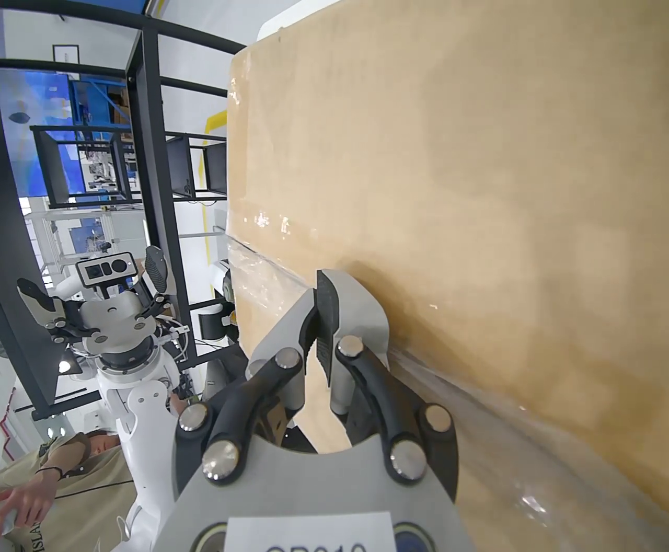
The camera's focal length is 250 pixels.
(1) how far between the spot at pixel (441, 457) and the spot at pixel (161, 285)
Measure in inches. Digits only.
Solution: 11.5
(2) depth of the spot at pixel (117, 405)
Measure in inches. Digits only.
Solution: 13.3
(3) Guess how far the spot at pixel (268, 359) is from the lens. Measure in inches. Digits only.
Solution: 3.3
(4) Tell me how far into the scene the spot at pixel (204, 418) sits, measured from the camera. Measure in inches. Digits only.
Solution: 2.6
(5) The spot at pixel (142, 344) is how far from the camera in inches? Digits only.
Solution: 12.3
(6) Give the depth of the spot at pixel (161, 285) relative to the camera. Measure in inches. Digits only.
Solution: 10.5
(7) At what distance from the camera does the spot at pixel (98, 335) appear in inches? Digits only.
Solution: 10.2
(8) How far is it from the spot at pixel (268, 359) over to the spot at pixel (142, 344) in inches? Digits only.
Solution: 12.5
